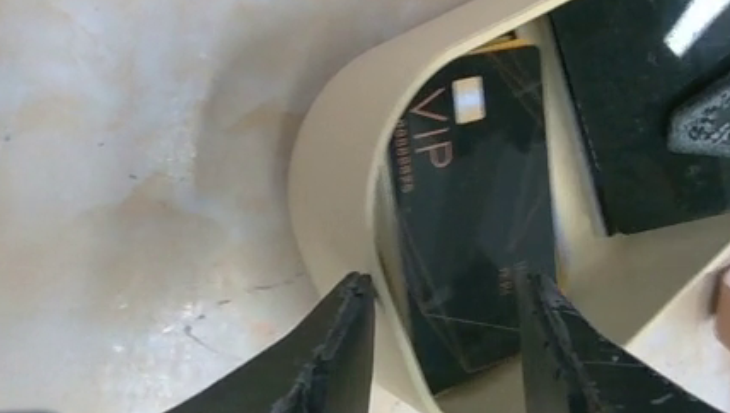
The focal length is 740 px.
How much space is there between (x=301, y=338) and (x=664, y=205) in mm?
160

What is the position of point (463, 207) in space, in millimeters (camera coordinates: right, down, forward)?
(26, 0, 189)

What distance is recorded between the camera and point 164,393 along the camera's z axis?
177 millimetres

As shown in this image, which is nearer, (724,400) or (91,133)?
(91,133)

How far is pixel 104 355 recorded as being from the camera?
16.8cm

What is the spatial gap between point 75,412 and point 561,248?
148mm

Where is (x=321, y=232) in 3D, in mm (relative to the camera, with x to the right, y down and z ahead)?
(-9, 6, 165)

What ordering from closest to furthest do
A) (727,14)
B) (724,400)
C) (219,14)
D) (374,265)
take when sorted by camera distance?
(374,265)
(219,14)
(727,14)
(724,400)

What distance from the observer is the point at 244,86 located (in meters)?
0.18

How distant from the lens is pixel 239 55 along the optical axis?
0.17m

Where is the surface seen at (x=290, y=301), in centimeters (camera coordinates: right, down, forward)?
(-1.8, 2.4, 19.2)

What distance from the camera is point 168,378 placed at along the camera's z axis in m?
0.18

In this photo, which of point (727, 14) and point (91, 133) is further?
point (727, 14)

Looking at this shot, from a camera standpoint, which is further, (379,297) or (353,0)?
(353,0)

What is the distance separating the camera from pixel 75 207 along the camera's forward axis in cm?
16.0

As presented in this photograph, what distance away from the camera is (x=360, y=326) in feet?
0.41

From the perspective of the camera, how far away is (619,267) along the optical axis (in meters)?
0.23

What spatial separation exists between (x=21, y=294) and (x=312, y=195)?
62 mm

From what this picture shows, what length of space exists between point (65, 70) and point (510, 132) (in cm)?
10.7

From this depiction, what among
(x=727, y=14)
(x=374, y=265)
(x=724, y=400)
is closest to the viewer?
(x=374, y=265)

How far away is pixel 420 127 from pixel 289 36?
3.9cm

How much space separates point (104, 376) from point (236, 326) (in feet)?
0.10

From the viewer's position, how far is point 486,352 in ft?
0.66
